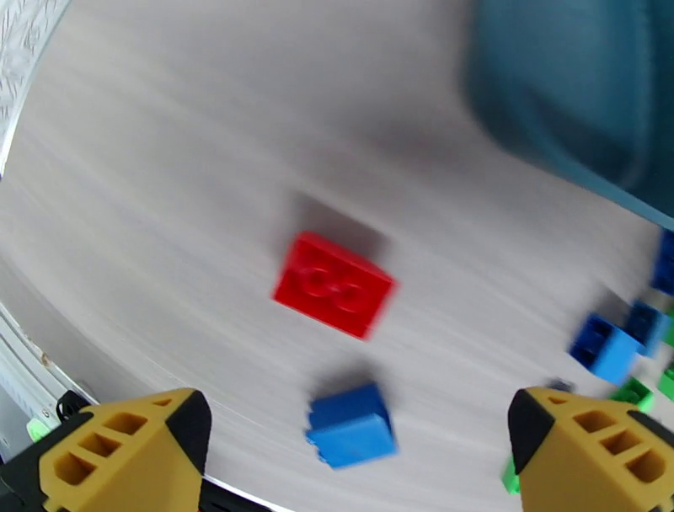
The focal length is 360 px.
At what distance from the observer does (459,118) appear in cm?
16.3

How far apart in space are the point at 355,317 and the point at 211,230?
0.084 meters

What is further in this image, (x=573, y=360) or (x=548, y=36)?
(x=573, y=360)

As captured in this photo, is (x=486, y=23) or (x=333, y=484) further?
(x=333, y=484)

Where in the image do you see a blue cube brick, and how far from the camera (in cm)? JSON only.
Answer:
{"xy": [350, 425], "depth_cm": 16.1}

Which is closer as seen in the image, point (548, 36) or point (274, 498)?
point (548, 36)

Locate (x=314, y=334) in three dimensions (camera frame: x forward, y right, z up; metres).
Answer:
(0.183, -0.017, -0.044)

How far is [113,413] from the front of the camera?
0.067 m

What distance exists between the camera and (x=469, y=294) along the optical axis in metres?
0.181

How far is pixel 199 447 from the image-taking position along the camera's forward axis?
0.084 m

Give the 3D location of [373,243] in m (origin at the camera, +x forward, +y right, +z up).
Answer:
(0.174, 0.013, 0.004)

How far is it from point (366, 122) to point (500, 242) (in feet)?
0.307

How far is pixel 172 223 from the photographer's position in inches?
6.66

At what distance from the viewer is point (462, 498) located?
0.707 ft

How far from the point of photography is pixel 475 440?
0.202 metres

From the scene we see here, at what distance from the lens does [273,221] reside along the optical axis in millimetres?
171

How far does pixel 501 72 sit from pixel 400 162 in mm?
75

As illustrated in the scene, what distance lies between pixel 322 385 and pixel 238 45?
0.622 ft
